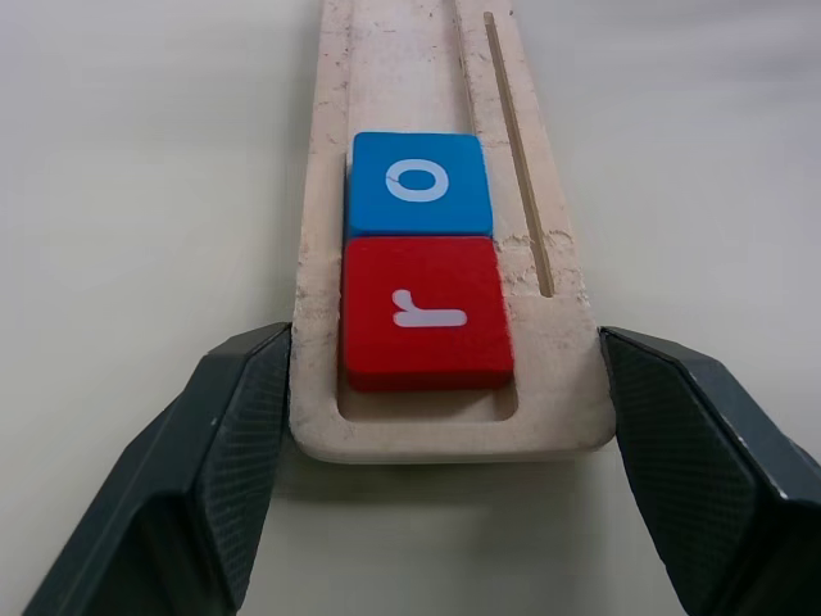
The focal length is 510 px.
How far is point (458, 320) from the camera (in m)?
0.09
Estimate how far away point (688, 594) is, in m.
0.07
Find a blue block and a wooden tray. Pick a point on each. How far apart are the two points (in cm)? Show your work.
Blue block: pixel (417, 182), depth ≈ 11.0 cm
Wooden tray: pixel (423, 64), depth ≈ 14.8 cm
Gap across the image ≈ 4.5 cm
Depth gap = 14.8 − 11.0 = 3.8 cm
Straight-line distance = √(gap across the image² + depth gap²) = √(4.5² + 3.8²) = 5.9 cm
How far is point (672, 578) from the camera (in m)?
0.07
